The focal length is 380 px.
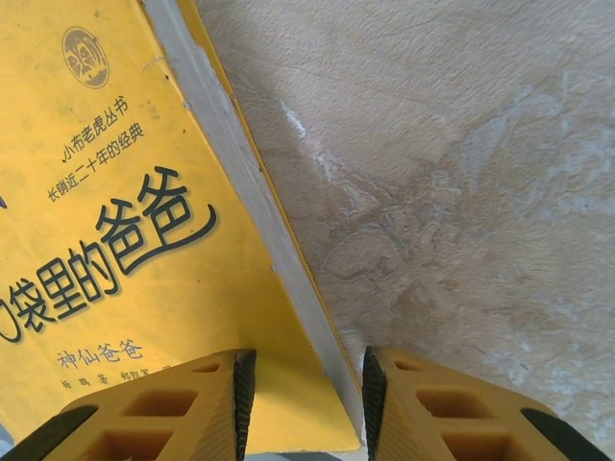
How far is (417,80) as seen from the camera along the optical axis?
6.7 cm

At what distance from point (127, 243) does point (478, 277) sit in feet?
0.253

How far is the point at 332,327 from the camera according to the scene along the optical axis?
9.4cm

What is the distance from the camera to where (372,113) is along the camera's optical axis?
0.072 m

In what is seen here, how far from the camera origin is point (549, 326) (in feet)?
0.263

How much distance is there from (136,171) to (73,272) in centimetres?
4.0

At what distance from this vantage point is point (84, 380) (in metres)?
0.115

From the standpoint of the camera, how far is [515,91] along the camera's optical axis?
6.4cm

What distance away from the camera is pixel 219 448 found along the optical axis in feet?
0.218

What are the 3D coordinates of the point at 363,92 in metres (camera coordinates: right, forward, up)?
(0.011, 0.071, 0.025)

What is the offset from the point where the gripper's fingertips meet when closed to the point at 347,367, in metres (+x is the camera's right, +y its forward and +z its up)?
(0.010, 0.000, -0.001)

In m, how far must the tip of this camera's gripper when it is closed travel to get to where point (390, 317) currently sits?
0.024

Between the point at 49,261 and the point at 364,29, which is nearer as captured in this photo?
the point at 364,29

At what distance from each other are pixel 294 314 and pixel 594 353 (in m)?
0.064

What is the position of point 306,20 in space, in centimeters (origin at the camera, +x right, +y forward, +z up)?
(0.0, 6.8, 3.8)

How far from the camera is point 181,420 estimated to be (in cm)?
6.0

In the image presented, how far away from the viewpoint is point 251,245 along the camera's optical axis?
7.5cm

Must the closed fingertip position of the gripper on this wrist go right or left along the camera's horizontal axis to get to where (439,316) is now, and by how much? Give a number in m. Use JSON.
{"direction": "right", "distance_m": 0.030}

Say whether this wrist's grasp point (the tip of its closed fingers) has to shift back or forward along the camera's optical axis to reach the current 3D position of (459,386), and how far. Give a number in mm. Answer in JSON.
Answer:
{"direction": "back", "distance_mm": 23}

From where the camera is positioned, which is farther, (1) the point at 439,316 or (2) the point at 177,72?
(1) the point at 439,316

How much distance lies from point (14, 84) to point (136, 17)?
0.109 ft

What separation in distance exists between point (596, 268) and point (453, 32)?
0.172 feet

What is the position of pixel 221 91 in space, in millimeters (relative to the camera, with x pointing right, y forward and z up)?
(-16, 74, 27)
